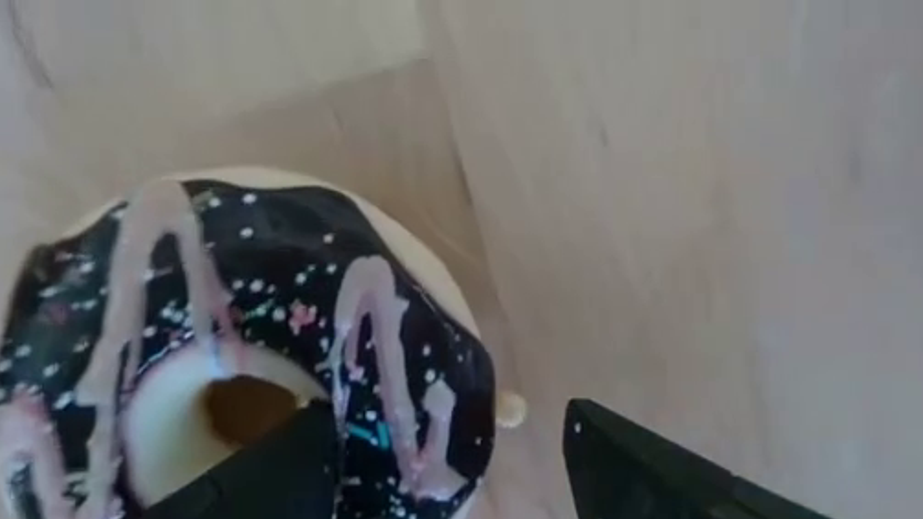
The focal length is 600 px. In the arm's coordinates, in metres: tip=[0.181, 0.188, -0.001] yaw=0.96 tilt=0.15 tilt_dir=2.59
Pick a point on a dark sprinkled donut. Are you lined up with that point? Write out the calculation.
Dark sprinkled donut: at (243, 397)
Spot straight below the gripper: (463, 429)
Gap right in the picture ≈ -0.038 m
Gap up in the picture ≈ 0.009 m
Picture right, in the arm's axes = (cos(yaw), sin(yaw)) = (cos(0.96), sin(0.96)) = (0.574, 0.819)
Picture up, in the arm's axes = (-sin(yaw), cos(yaw)) = (-0.819, 0.574)
Move = gap right · picture right + gap up · picture up = -0.038 · (0.574, 0.819) + 0.009 · (-0.819, 0.574) = (-0.029, -0.026) m
Goal = tip + move = (0.181, 0.188) + (-0.029, -0.026) = (0.152, 0.162) m
Distance to move = √((-0.029)² + (-0.026)²) = 0.039 m
Lined up (within 0.02 m)? 0.039 ≥ 0.02, so no
